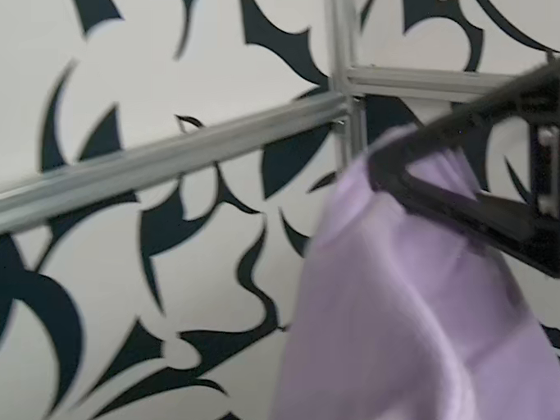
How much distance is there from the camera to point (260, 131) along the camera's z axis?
697mm

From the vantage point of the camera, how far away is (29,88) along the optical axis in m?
0.540

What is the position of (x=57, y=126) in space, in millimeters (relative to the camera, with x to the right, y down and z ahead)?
(-199, -71, 562)

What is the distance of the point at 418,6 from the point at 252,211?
0.324m

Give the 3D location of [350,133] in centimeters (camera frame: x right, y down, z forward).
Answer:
(11.1, -10.6, 81.1)

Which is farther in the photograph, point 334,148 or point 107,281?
point 334,148

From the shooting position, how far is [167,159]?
0.621m

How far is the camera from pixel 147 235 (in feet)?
2.140

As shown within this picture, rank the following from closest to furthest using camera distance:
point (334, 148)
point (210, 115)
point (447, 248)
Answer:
point (447, 248) → point (210, 115) → point (334, 148)

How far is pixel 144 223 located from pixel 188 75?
16.1cm

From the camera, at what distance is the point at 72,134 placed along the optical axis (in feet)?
1.875

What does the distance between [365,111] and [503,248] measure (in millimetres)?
633

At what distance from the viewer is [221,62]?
665 millimetres

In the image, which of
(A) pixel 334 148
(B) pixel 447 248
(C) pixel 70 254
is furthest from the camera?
(A) pixel 334 148

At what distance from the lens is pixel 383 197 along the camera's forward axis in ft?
0.668

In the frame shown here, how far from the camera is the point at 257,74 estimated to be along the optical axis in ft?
2.305

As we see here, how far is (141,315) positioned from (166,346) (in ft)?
0.178

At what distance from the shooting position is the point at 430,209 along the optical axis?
0.193 m

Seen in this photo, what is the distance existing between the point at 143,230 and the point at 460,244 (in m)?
0.503

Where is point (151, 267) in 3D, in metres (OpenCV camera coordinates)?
(-0.139, 0.062, 0.664)

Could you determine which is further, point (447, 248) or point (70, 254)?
point (70, 254)

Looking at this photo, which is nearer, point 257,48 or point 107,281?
point 107,281

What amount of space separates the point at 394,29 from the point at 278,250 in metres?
0.323
